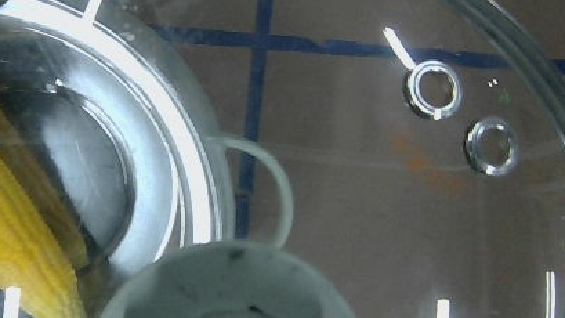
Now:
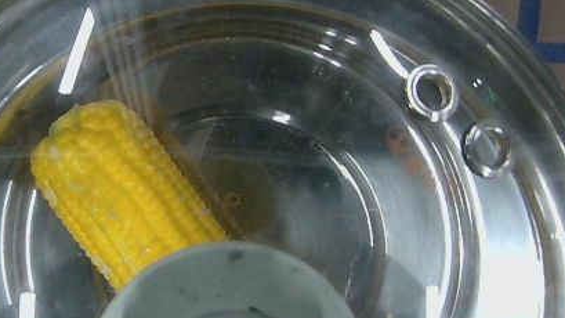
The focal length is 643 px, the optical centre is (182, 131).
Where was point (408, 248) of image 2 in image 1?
[141, 175]
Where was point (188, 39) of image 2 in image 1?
out of view
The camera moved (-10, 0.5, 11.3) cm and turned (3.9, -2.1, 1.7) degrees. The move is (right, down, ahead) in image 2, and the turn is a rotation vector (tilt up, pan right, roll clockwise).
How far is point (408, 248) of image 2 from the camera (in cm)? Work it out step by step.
Match in image 1: (141, 175)
Lens distortion: small
Without the rotation = (141, 175) rotated by (-3.9, 2.1, -1.7) degrees = (166, 220)
Shift in x = 166 - 408 = -242 px
Pixels from centre = 166 - 182 = -16 px
Depth = (focal length * move right - pixels from centre * move ahead) / shift = (643 * (-10) - (-16) * 11.3) / (-242) = (-6430 - (-180.8)) / (-242) = -6249.2 / (-242) = 25.8 cm
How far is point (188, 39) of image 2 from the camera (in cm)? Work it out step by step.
Match in image 1: out of view, so can't triangulate
Depth by eye ≈ 23.8 cm
